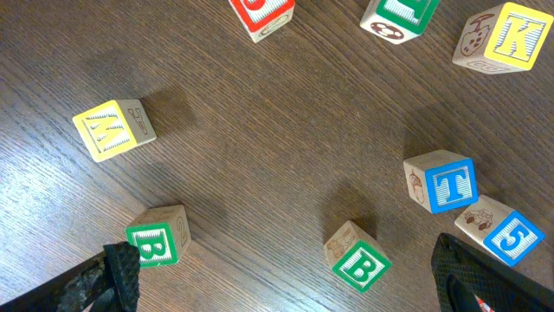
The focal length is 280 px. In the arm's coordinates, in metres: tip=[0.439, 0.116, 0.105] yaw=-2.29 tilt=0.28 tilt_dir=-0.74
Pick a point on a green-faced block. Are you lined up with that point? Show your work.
Green-faced block: pixel (360, 263)
Spot straight below the gripper: (275, 175)
Offset right in the image ≈ 0.057 m
Offset up in the image ≈ -0.053 m
Image right, in the arm's axes = (cos(yaw), sin(yaw)) = (cos(-2.29), sin(-2.29)) = (-0.659, -0.752)
Image up, in the arm's axes = (-sin(yaw), cos(yaw)) = (0.752, -0.659)
Move = offset right × image right + offset up × image up = 0.057 × (-0.659, -0.752) + (-0.053) × (0.752, -0.659) = (-0.077, -0.008) m
Goal = tip + move = (0.439, 0.116) + (-0.077, -0.008) = (0.362, 0.108) m
Distance to move = √((-0.077)² + (-0.008)²) = 0.077 m
Lined up (within 0.02 m)? 0.077 ≥ 0.02, so no
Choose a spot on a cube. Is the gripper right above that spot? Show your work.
Cube: pixel (114, 126)
Spot straight below the gripper: (275, 175)
Offset right in the image ≈ -0.097 m
Offset up in the image ≈ 0.038 m
Image right, in the arm's axes = (cos(yaw), sin(yaw)) = (cos(-2.29), sin(-2.29)) = (-0.659, -0.752)
Image up, in the arm's axes = (-sin(yaw), cos(yaw)) = (0.752, -0.659)
Move = offset right × image right + offset up × image up = -0.097 × (-0.659, -0.752) + 0.038 × (0.752, -0.659) = (0.092, 0.048) m
Goal = tip + move = (0.439, 0.116) + (0.092, 0.048) = (0.531, 0.164) m
Distance to move = √(0.092² + 0.048²) = 0.104 m
Lined up (within 0.02 m)? 0.104 ≥ 0.02, so no
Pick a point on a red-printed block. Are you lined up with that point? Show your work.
Red-printed block: pixel (264, 14)
Spot straight below the gripper: (275, 175)
Offset right in the image ≈ -0.007 m
Offset up in the image ≈ 0.100 m
Image right, in the arm's axes = (cos(yaw), sin(yaw)) = (cos(-2.29), sin(-2.29)) = (-0.659, -0.752)
Image up, in the arm's axes = (-sin(yaw), cos(yaw)) = (0.752, -0.659)
Move = offset right × image right + offset up × image up = -0.007 × (-0.659, -0.752) + 0.100 × (0.752, -0.659) = (0.080, -0.061) m
Goal = tip + move = (0.439, 0.116) + (0.080, -0.061) = (0.519, 0.055) m
Distance to move = √(0.080² + (-0.061)²) = 0.101 m
Lined up (within 0.02 m)? 0.101 ≥ 0.02, so no
